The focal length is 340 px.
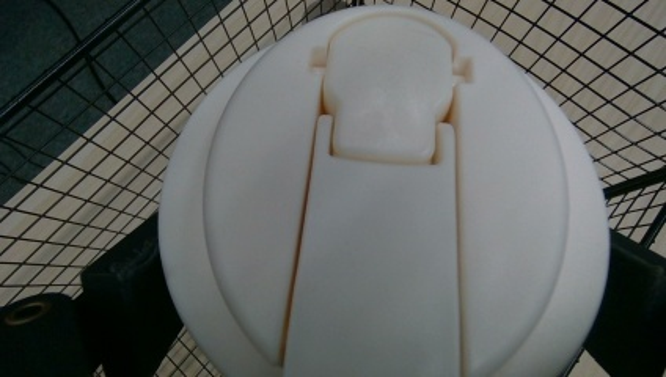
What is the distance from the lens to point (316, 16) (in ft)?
1.018

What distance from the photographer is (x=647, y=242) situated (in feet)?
0.486

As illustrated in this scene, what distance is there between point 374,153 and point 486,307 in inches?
1.15

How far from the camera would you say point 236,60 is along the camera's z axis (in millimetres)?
299

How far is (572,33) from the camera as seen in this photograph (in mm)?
301

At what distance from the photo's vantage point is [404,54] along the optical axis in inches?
2.60

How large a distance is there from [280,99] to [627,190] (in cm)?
22.1

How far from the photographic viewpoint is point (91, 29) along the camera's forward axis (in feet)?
3.505

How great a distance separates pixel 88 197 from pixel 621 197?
417 millimetres

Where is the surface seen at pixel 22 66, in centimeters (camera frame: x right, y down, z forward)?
(-95.1, -37.4, 103.8)

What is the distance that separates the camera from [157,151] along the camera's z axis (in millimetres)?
277

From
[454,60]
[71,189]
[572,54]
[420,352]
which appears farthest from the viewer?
[572,54]

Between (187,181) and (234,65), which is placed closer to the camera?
(187,181)

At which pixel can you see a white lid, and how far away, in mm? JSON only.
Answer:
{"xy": [385, 195], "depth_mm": 55}

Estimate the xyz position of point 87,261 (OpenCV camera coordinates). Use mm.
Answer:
(-189, 56, 260)

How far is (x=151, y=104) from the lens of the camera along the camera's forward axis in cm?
29.4

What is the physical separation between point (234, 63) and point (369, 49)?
0.866 feet

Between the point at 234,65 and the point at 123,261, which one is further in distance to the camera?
the point at 234,65
